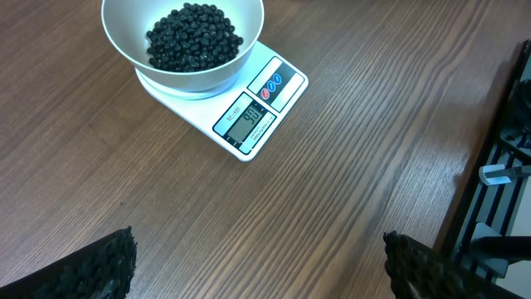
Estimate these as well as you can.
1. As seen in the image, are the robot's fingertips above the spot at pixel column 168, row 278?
yes
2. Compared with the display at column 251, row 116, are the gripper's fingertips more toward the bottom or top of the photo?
bottom
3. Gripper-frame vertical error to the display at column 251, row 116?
4.1 cm down
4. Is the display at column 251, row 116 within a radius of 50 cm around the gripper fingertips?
yes
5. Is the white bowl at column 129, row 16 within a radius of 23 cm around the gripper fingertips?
no
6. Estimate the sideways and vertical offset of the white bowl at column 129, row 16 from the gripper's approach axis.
15.6 cm left, then 7.5 cm up
